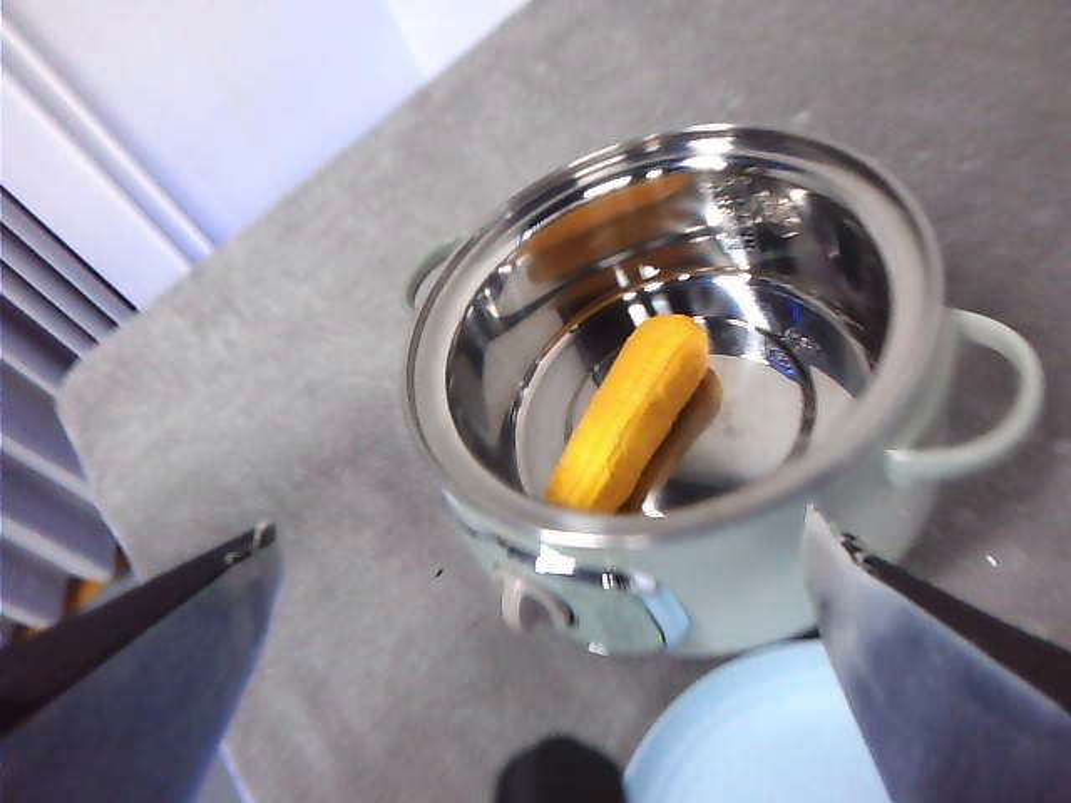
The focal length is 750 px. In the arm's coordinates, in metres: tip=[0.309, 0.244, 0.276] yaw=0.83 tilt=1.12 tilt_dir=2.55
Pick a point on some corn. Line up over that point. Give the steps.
Corn: at (631, 414)
Where the gripper would land: below the image
Error right in the image ≈ -0.007 m
Error up in the image ≈ 0.165 m
Image right, in the arm's axes = (cos(yaw), sin(yaw)) = (cos(0.83), sin(0.83)) = (0.675, 0.738)
Image up, in the arm's axes = (-sin(yaw), cos(yaw)) = (-0.738, 0.675)
Move = error right × image right + error up × image up = -0.007 × (0.675, 0.738) + 0.165 × (-0.738, 0.675) = (-0.126, 0.106) m
Goal = tip + move = (0.309, 0.244) + (-0.126, 0.106) = (0.183, 0.350) m
Distance to move = √((-0.126)² + 0.106²) = 0.165 m
Lined up before the move (within 0.02 m)? 0.165 ≥ 0.02, so no
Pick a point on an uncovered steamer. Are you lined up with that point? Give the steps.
Uncovered steamer: at (671, 611)
Where the gripper would land: below the image
Error right in the image ≈ 0.001 m
Error up in the image ≈ 0.066 m
Image right, in the arm's axes = (cos(yaw), sin(yaw)) = (cos(0.83), sin(0.83)) = (0.675, 0.738)
Image up, in the arm's axes = (-sin(yaw), cos(yaw)) = (-0.738, 0.675)
Move = error right × image right + error up × image up = 0.001 × (0.675, 0.738) + 0.066 × (-0.738, 0.675) = (-0.048, 0.045) m
Goal = tip + move = (0.309, 0.244) + (-0.048, 0.045) = (0.261, 0.289) m
Distance to move = √((-0.048)² + 0.045²) = 0.066 m
Lined up (within 0.02 m)? 0.066 ≥ 0.02, so no
